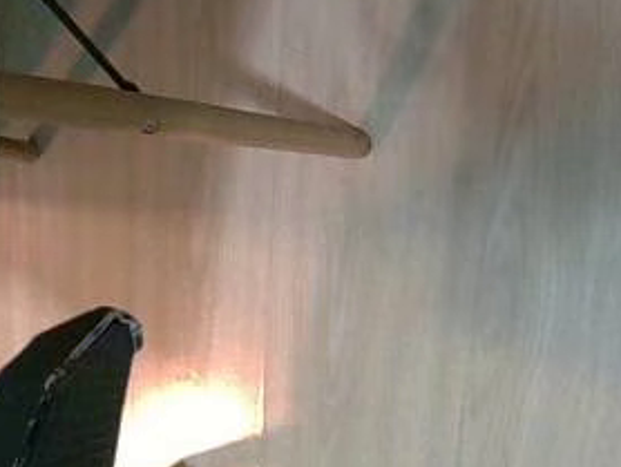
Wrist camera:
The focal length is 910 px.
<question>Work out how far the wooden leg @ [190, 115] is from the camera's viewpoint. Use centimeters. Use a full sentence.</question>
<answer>Looking through the camera, the wooden leg @ [190, 115] is about 54.6 centimeters away.</answer>
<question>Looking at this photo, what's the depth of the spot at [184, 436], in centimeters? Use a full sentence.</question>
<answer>Relative to the camera, the spot at [184, 436] sits at a depth of 84.9 centimeters.</answer>
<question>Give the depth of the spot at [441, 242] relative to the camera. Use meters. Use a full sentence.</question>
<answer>The z-distance from the camera to the spot at [441, 242] is 0.669 meters.</answer>
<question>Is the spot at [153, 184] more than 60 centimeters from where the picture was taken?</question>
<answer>Yes</answer>
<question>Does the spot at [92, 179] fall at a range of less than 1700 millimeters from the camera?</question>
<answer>Yes</answer>
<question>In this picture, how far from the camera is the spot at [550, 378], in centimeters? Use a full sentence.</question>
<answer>The z-distance from the camera to the spot at [550, 378] is 64.5 centimeters.</answer>
